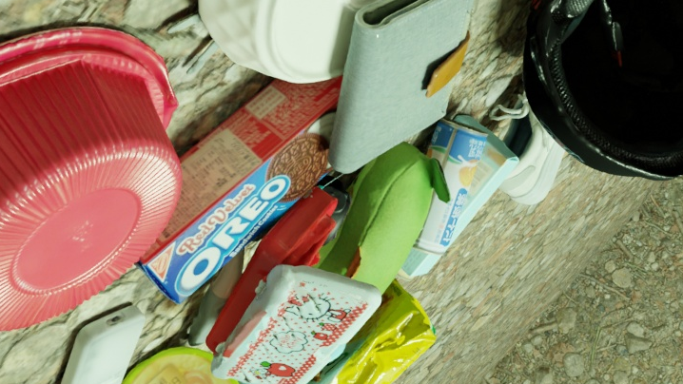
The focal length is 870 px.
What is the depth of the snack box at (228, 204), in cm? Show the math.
Edges: (140, 265), (339, 94)
True size ≈ 18.0 cm
Size in pixels = sqrt((339 - 140)^2 + (265 - 94)^2) = 262 px
Distance from the camera = focal length * true size / size in pixels = 870 * 18.0 / 262 = 59.8 cm
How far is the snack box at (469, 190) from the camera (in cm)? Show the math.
Edges: (506, 145), (402, 272)
True size ≈ 17.9 cm
Size in pixels = sqrt((506 - 402)^2 + (272 - 145)^2) = 164 px
Distance from the camera = focal length * true size / size in pixels = 870 * 17.9 / 164 = 95.0 cm
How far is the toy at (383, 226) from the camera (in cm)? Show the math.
Edges: (415, 146), (330, 272)
True size ≈ 14.6 cm
Size in pixels = sqrt((415 - 330)^2 + (272 - 146)^2) = 152 px
Distance from the camera = focal length * true size / size in pixels = 870 * 14.6 / 152 = 83.6 cm
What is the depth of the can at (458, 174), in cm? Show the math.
Edges: (464, 125), (427, 251)
True size ≈ 13.5 cm
Size in pixels = sqrt((464 - 427)^2 + (251 - 125)^2) = 131 px
Distance from the camera = focal length * true size / size in pixels = 870 * 13.5 / 131 = 89.7 cm
